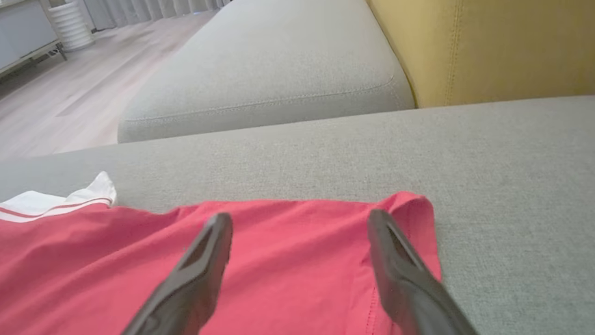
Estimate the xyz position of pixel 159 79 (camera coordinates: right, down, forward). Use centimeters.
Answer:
(-28.4, -17.9, 70.4)

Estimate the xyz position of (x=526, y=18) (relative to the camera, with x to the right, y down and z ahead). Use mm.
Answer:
(285, -185, 429)

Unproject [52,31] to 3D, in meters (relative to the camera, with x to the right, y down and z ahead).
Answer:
(-1.937, -1.076, 2.684)

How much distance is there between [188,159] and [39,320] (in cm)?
20.4

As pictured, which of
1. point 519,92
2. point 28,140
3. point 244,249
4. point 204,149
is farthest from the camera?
point 28,140

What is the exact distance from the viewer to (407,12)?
0.645 metres

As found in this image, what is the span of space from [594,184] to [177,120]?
0.576m

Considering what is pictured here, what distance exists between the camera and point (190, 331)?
0.237ft

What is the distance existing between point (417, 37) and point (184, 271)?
597 millimetres

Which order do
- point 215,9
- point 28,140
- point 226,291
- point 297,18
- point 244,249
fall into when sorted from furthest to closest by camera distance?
point 215,9, point 28,140, point 297,18, point 244,249, point 226,291

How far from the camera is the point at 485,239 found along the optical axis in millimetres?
219

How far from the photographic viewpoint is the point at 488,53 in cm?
46.3

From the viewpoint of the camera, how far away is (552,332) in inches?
6.55

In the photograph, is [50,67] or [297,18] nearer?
[297,18]

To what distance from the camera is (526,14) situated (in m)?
0.427

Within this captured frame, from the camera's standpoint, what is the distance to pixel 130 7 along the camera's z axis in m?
3.612

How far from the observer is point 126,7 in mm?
3607

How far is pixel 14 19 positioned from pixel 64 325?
3018mm

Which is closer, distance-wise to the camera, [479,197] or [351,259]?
[351,259]

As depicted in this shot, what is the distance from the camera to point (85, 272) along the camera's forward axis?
23.9 cm

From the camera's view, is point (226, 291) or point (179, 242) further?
point (179, 242)

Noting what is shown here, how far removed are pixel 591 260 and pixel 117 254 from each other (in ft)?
1.039

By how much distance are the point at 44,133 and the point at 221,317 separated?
1.811 meters
